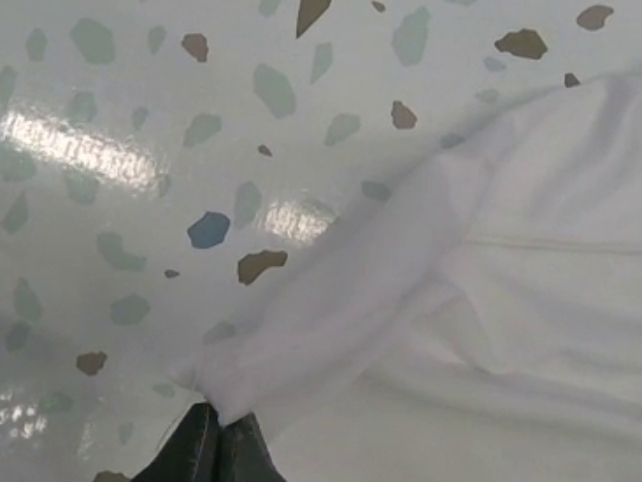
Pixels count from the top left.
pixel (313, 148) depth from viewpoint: 25.3cm
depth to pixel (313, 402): 24.1cm
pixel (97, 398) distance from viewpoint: 23.7cm
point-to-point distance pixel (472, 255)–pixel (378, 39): 8.6cm
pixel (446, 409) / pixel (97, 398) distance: 12.9cm
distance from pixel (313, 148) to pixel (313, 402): 9.2cm
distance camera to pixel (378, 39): 25.8cm
